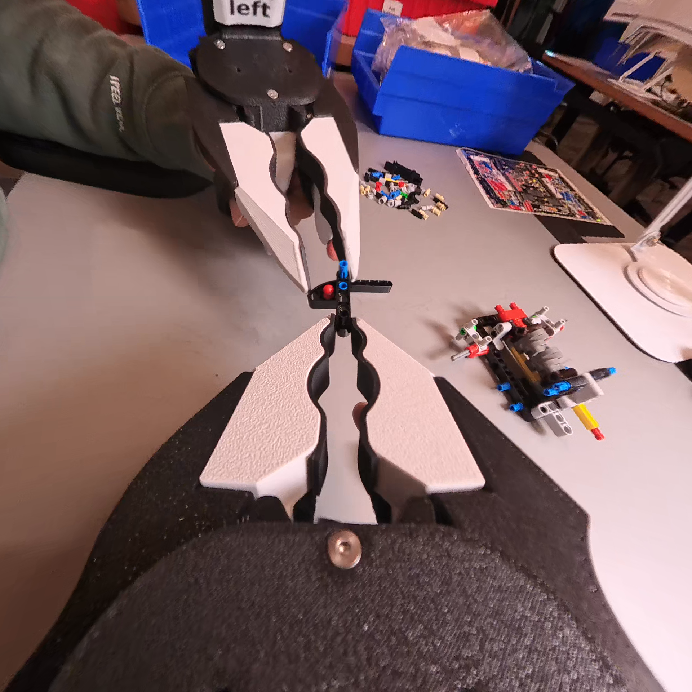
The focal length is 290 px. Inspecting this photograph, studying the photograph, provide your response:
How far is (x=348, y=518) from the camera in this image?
154 millimetres

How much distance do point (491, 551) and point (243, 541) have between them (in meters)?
0.043

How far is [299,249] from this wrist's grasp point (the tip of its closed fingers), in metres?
0.044

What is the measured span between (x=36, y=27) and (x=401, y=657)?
392 mm

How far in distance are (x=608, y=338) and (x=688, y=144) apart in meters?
1.660

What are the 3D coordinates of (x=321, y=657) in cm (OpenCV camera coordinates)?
(-0.3, 4.2, 3.9)

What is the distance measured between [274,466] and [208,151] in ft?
0.548

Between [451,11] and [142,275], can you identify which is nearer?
[142,275]

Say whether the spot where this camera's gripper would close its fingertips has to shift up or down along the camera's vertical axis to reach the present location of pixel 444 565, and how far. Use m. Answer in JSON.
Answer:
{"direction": "down", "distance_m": 0.051}

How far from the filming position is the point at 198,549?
4.9cm

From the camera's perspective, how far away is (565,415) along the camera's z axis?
218 millimetres

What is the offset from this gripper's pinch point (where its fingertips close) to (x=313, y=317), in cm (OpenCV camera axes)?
(-2.5, -0.8, 7.3)

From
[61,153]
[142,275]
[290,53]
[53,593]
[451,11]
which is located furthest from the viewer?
[451,11]

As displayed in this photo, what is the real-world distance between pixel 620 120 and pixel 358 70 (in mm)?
1708

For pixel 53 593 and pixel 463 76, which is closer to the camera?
pixel 53 593

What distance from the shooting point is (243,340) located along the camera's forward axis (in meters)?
0.203

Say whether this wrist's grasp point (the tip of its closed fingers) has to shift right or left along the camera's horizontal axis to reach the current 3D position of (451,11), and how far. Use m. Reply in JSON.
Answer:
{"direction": "right", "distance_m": 0.223}

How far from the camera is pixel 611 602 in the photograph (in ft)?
0.507

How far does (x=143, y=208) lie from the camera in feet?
0.847

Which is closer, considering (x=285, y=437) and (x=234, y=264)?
(x=285, y=437)

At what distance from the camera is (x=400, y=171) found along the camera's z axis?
14.85 inches

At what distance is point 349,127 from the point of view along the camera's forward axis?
0.592ft

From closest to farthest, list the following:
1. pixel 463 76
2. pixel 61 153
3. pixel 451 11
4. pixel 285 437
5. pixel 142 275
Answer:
1. pixel 285 437
2. pixel 142 275
3. pixel 61 153
4. pixel 463 76
5. pixel 451 11

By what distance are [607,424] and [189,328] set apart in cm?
31.5

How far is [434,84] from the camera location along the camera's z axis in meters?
0.400

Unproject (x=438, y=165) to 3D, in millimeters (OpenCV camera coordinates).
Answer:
(137, -266, 428)

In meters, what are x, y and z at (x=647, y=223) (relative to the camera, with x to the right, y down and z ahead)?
(1.874, -0.760, 1.804)
